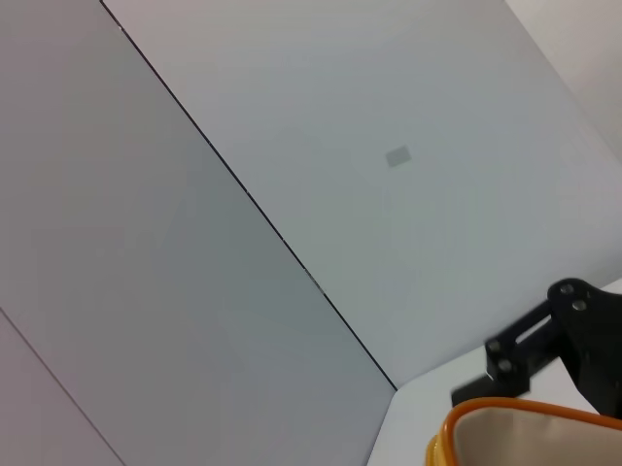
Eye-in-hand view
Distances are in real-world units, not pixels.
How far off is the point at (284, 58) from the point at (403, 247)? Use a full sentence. A string stretched from the point at (403, 247) to the point at (284, 58) would measure 291 mm.
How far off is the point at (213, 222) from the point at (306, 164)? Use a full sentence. A string stretched from the point at (306, 164) to the point at (213, 222) would measure 153 mm.
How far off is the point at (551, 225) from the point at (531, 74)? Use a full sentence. A string stretched from the point at (531, 74) to the point at (551, 225) would measure 181 mm.
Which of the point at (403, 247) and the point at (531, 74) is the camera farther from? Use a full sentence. Between the point at (403, 247) and the point at (531, 74), the object deeper in the scene is the point at (403, 247).
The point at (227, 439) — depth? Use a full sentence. The depth of the point at (227, 439) is 575 mm.
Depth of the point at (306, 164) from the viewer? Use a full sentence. The point at (306, 164) sits 797 mm from the camera.
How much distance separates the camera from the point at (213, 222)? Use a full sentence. Judging by eye, the point at (213, 222) is 738 mm from the camera.
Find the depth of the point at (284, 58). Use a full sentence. The range from the camera to the point at (284, 58) is 766 mm.
